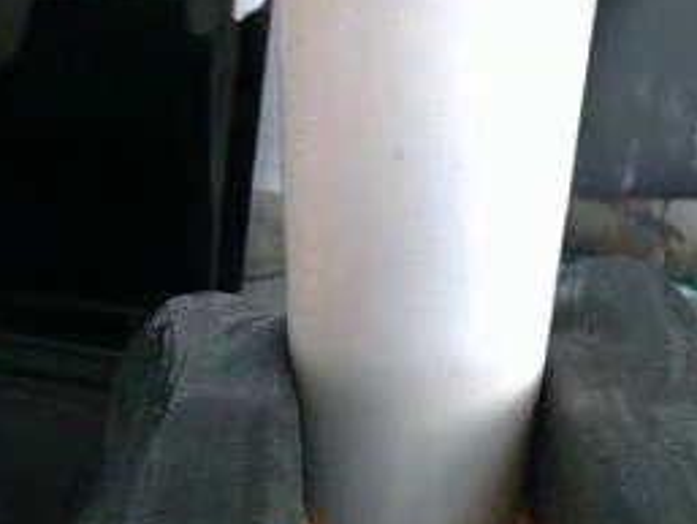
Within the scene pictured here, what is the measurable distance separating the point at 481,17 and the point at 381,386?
0.027 meters

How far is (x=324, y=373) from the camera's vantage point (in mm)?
81

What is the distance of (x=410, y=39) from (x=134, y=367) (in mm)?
39

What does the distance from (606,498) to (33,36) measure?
92.7 cm

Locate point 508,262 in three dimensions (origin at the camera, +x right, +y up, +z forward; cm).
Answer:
(1.1, 0.0, 7.6)

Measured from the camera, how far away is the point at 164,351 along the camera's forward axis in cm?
8.8

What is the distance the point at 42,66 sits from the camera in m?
0.944

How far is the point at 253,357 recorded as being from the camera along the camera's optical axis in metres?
0.084

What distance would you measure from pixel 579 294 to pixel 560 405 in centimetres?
1.6

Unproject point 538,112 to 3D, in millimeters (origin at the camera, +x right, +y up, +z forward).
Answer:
(12, 10, 72)

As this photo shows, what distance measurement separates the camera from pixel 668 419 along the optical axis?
76 millimetres

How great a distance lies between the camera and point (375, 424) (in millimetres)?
81

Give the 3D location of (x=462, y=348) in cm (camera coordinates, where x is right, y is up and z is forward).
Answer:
(0.8, -0.6, 7.8)

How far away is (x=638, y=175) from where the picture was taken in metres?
0.655

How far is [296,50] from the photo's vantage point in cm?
7.2

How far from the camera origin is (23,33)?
0.929 m
